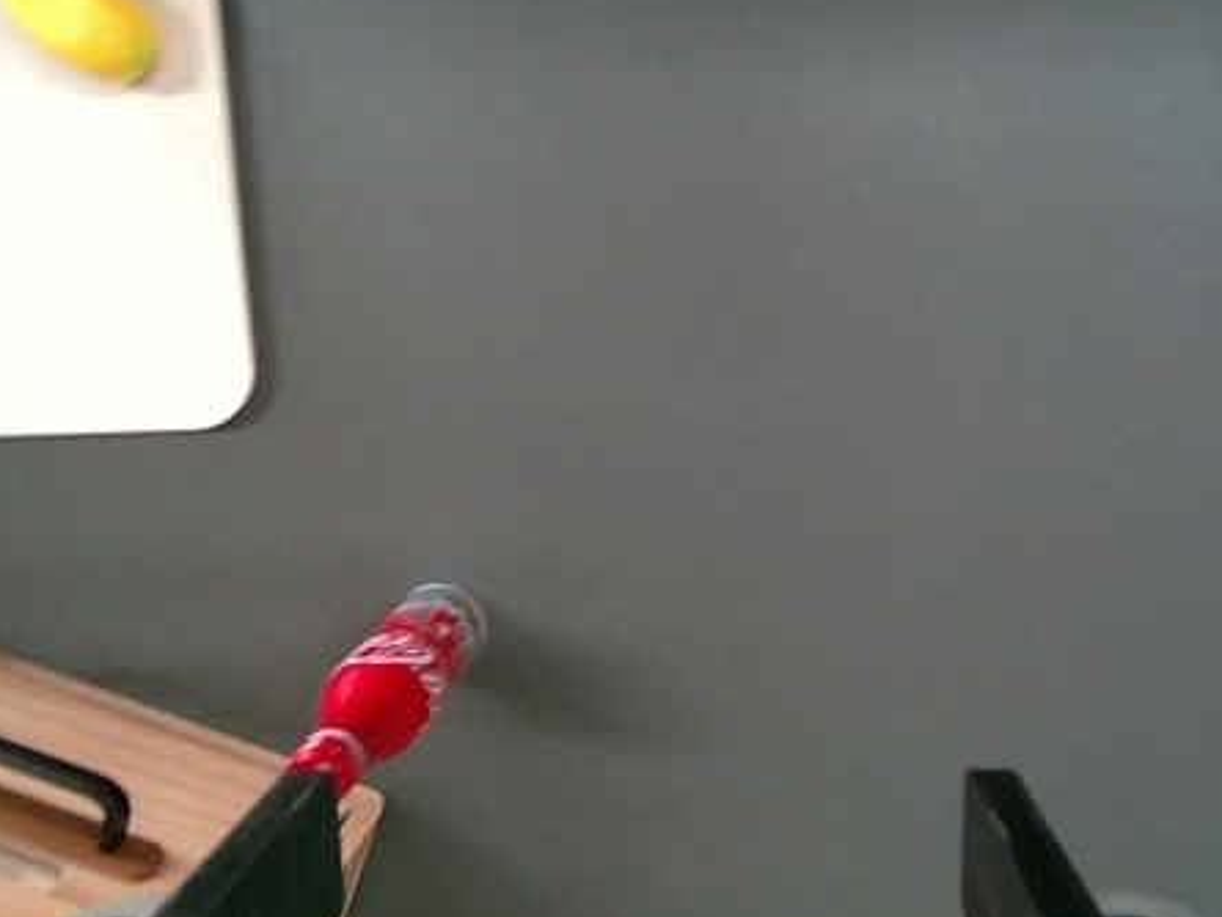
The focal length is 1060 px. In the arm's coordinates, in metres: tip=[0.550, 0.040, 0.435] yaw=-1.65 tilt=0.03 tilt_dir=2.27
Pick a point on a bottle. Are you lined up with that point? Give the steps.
Bottle: pixel (383, 692)
Spot straight below the gripper: (710, 401)
Offset right in the picture: about -0.154 m
Offset up in the picture: about -0.121 m
Picture right, in the arm's axes = (cos(yaw), sin(yaw)) = (cos(-1.65), sin(-1.65)) = (-0.079, -0.997)
Picture up, in the arm's axes = (-sin(yaw), cos(yaw)) = (0.997, -0.079)
Move = offset right * picture right + offset up * picture up = -0.154 * (-0.079, -0.997) + (-0.121) * (0.997, -0.079) = (-0.108, 0.163) m
Goal = tip + move = (0.550, 0.040) + (-0.108, 0.163) = (0.442, 0.203) m
Distance to move = sqrt((-0.108)^2 + 0.163^2) = 0.196 m
Lined up (within 0.02 m)? 0.196 >= 0.02, so no
